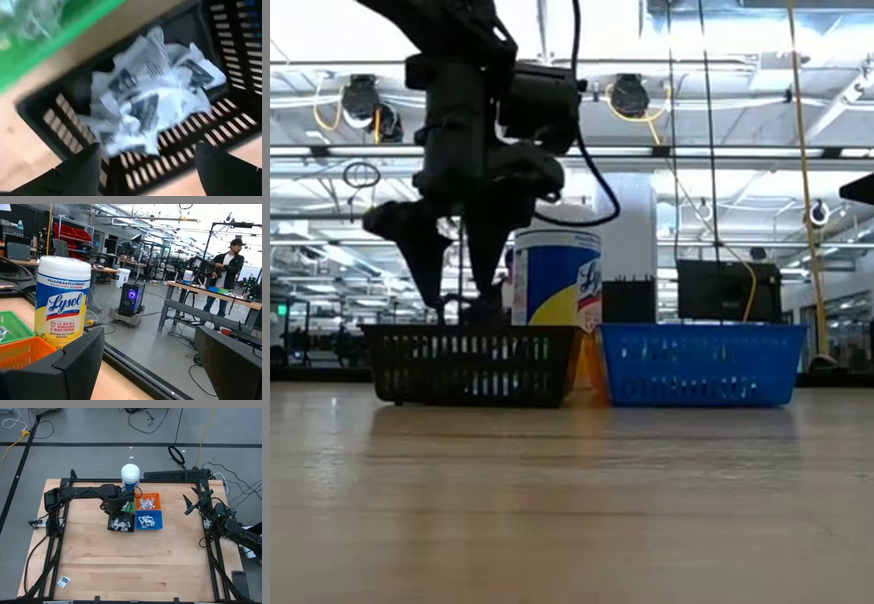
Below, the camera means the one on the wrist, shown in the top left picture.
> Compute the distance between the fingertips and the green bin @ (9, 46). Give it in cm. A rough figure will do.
11
